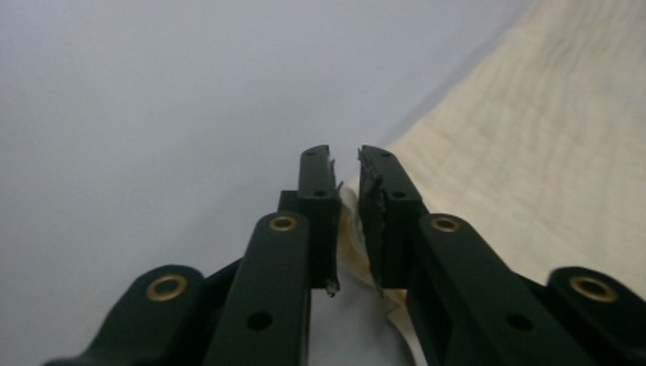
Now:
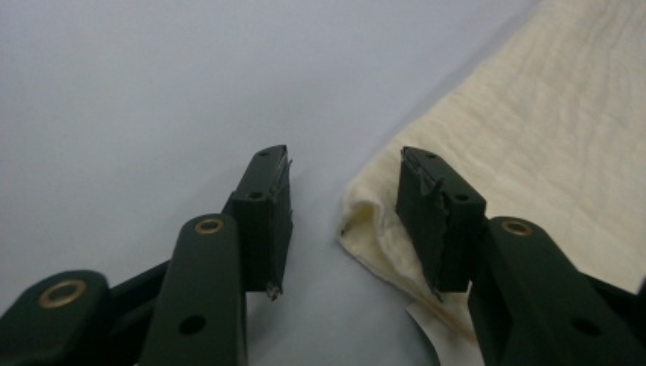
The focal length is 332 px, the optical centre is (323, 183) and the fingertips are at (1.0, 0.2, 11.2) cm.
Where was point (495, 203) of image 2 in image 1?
[465, 215]
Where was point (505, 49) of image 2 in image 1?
[473, 76]
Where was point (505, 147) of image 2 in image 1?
[473, 165]
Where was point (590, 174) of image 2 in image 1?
[548, 189]
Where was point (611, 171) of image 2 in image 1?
[568, 185]
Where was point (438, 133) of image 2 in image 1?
[413, 152]
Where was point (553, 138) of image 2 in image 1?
[516, 157]
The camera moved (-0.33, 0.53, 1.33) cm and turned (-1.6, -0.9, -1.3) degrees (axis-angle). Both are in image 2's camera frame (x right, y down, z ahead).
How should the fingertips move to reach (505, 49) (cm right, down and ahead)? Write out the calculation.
Same point in image 1: (473, 76)
Lens distortion: small
Without the rotation = (473, 76) rotated by (1.6, 0.9, 1.3) degrees = (483, 68)
Disparity in x = 483 − 505 = -22 px
Pixels from centre = 483 − 323 = 160 px
Depth = (focal length × move right − pixels from centre × move ahead) ÷ disparity = (332 × (-0.33) − 160 × 1.33) ÷ (-22) = (-109.56 − 212.8) ÷ (-22) = -322.36 ÷ (-22) = 14.7 cm
Right of the camera = (x − centre x) × depth ÷ focal length = (505 − 323) × 14.7 ÷ 332 = 8.1 cm
Down from the camera = (y − centre y) × depth ÷ focal length = (49 − 183) × 14.7 ÷ 332 = -5.9 cm
From the fingertips = (right, down, depth) − fingertips = (8.1, -5.9, 14.7) − (1.0, 0.2, 11.2) = (7.1, -6.1, 3.5) cm
Is that point where the fingertips would close? no
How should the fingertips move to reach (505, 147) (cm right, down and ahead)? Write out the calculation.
Same point in image 1: (473, 165)
Lens distortion: small
Without the rotation = (473, 165) rotated by (1.6, 0.9, 1.3) degrees = (480, 159)
Disparity in x = 480 − 505 = -25 px
Pixels from centre = 480 − 323 = 157 px
Depth = (focal length × move right − pixels from centre × move ahead) ÷ disparity = (332 × (-0.33) − 157 × 1.33) ÷ (-25) = (-109.56 − 208.81) ÷ (-25) = -318.37 ÷ (-25) = 12.7 cm
Right of the camera = (x − centre x) × depth ÷ focal length = (505 − 323) × 12.7 ÷ 332 = 7.0 cm
Down from the camera = (y − centre y) × depth ÷ focal length = (147 − 183) × 12.7 ÷ 332 = -1.4 cm
From the fingertips = (right, down, depth) − fingertips = (7.0, -1.4, 12.7) − (1.0, 0.2, 11.2) = (6.0, -1.6, 1.5) cm
Is that point where the fingertips would close? no
